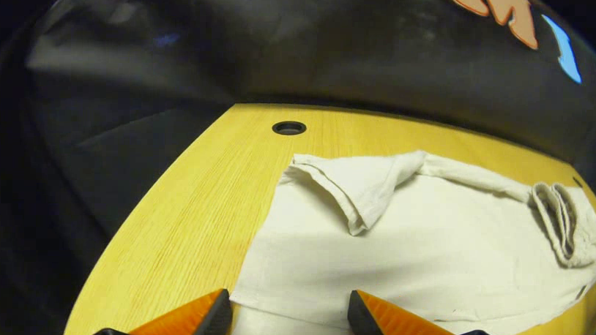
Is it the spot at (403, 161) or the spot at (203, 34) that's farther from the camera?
spot at (203, 34)
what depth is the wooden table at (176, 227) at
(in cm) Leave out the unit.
18.6
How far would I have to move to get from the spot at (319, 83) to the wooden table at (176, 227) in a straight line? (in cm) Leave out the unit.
36.3
